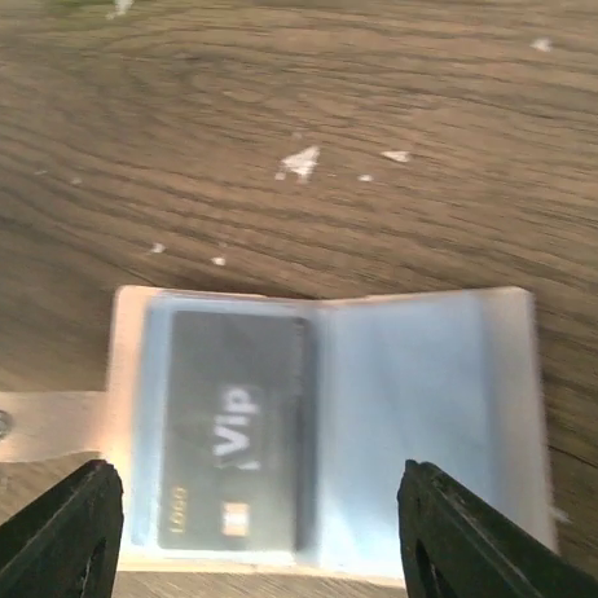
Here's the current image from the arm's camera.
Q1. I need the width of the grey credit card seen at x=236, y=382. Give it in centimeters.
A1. About 4.9 centimeters, judging by the image.

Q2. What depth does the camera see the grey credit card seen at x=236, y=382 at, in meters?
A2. About 0.187 meters.

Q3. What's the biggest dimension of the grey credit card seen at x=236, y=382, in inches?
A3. 3.3 inches end to end.

